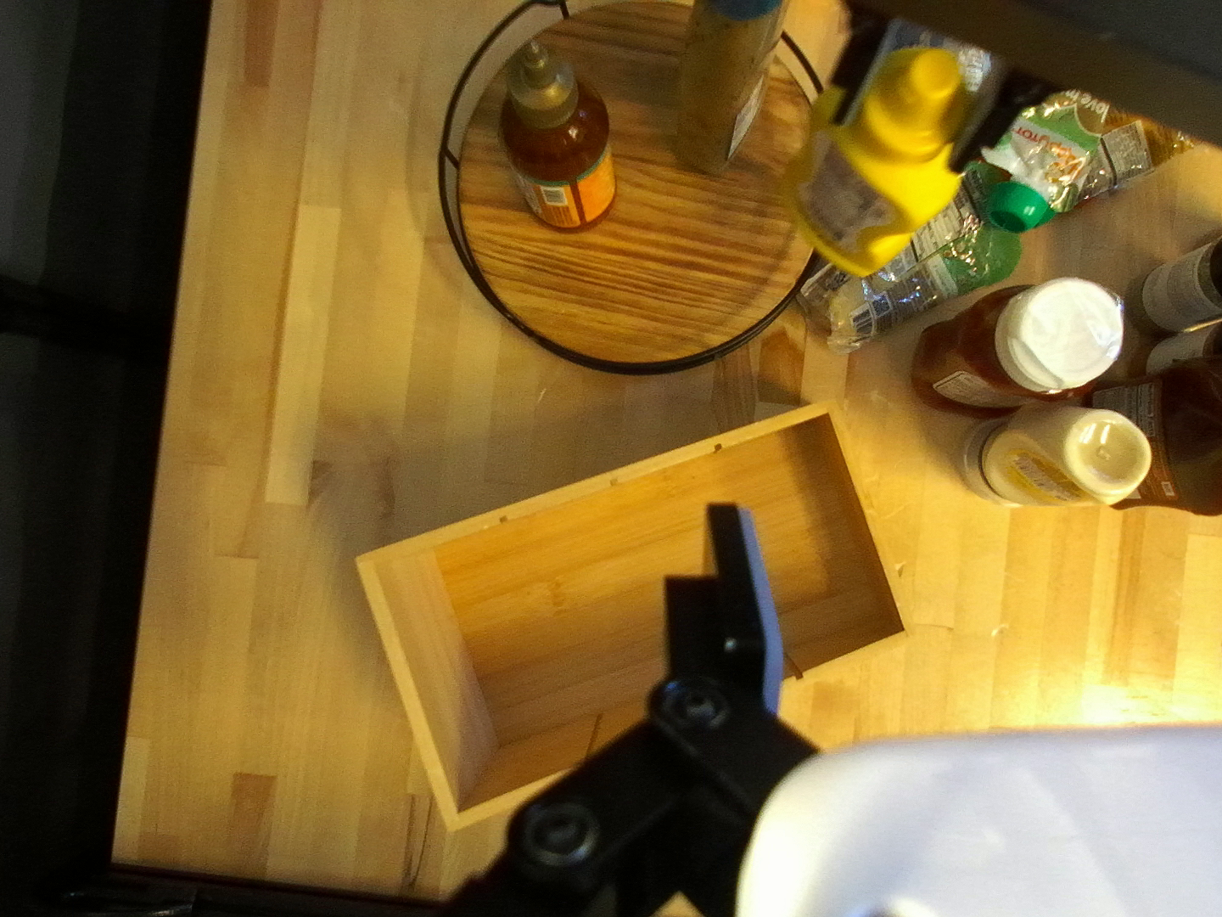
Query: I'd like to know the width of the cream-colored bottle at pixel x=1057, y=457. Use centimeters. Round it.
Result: 6 centimeters
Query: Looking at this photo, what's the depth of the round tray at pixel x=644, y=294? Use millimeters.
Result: 551 millimeters
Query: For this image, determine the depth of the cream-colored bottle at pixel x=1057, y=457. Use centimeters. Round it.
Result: 44 centimeters
